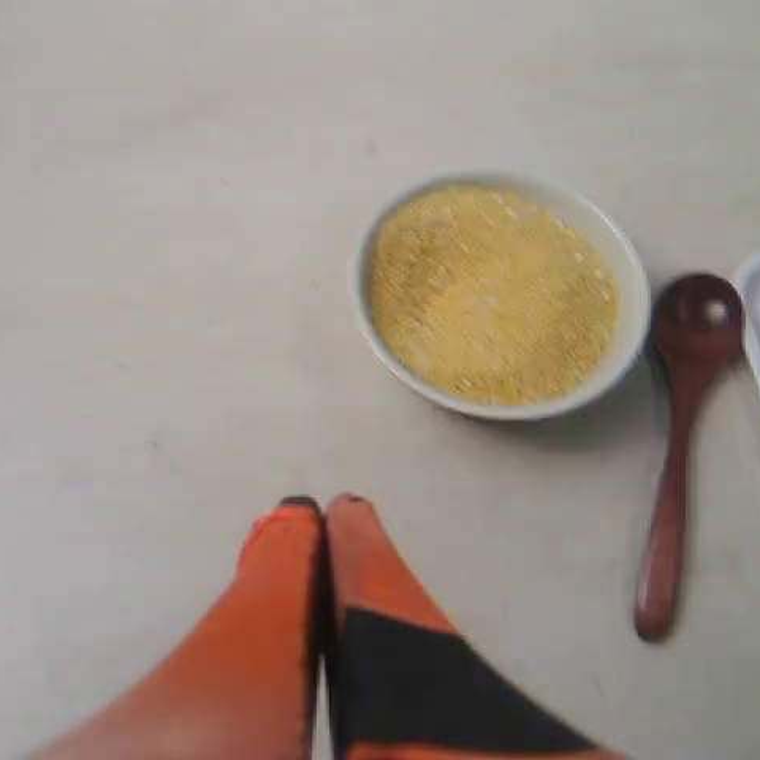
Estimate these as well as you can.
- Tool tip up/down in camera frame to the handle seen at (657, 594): down
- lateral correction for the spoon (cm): right: 17.3
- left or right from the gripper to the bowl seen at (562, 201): right
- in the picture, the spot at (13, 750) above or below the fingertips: below
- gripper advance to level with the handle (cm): 15.9
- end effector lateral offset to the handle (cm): right: 13.4
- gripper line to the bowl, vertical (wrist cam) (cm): up: 0.8
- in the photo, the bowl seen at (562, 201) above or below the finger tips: above
